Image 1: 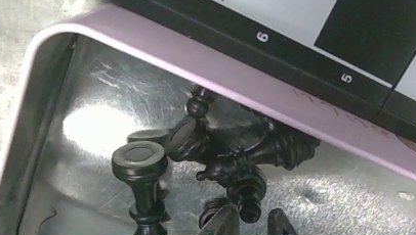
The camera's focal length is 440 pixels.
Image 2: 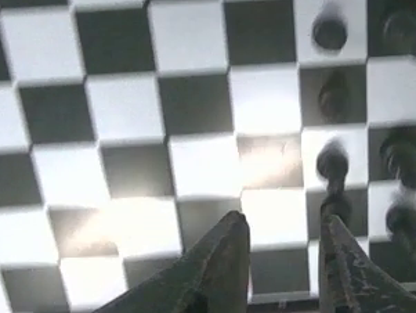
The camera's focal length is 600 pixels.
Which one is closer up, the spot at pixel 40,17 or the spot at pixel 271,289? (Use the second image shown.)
spot at pixel 40,17
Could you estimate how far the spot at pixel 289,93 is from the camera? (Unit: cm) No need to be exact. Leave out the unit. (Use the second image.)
27
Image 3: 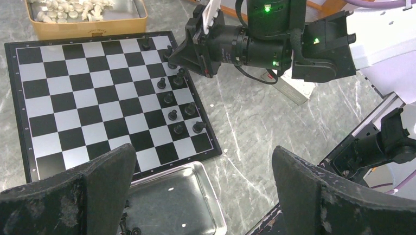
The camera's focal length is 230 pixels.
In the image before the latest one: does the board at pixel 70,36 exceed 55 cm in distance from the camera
no
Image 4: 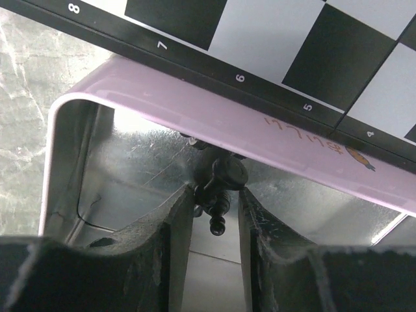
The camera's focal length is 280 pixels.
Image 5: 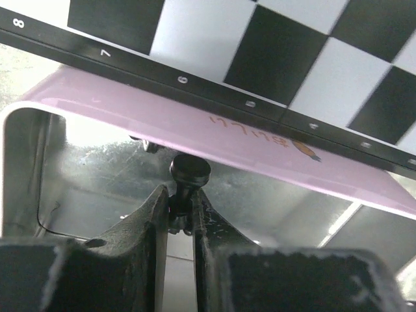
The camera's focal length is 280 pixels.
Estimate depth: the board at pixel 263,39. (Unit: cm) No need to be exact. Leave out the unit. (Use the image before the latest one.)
10
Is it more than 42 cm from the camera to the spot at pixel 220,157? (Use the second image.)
no
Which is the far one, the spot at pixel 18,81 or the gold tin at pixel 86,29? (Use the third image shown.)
gold tin at pixel 86,29
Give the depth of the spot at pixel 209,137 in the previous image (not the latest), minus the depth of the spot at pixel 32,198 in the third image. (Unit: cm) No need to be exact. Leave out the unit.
2
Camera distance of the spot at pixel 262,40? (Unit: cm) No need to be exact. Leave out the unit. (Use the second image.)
27
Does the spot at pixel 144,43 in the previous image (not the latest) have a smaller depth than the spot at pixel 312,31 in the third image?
yes
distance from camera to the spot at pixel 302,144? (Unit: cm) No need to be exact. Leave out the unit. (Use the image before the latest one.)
11
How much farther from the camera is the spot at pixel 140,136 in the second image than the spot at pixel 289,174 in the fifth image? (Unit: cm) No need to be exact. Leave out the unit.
18
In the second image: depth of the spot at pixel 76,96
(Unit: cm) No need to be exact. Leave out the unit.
29
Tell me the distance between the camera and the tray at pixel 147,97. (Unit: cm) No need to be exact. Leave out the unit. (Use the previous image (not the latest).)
9
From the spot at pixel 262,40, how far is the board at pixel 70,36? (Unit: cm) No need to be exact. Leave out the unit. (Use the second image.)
8
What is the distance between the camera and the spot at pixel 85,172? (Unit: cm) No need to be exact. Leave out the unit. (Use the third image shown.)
9
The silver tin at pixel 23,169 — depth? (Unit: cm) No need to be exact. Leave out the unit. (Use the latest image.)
11
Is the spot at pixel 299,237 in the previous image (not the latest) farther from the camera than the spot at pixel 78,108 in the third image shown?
no
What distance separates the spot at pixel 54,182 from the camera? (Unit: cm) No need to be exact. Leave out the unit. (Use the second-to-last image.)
10
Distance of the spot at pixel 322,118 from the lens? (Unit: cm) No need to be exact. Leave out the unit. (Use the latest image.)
13
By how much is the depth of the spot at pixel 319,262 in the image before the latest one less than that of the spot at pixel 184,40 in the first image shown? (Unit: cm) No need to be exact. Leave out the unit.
11
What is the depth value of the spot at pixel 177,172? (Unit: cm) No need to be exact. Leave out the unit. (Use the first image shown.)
17
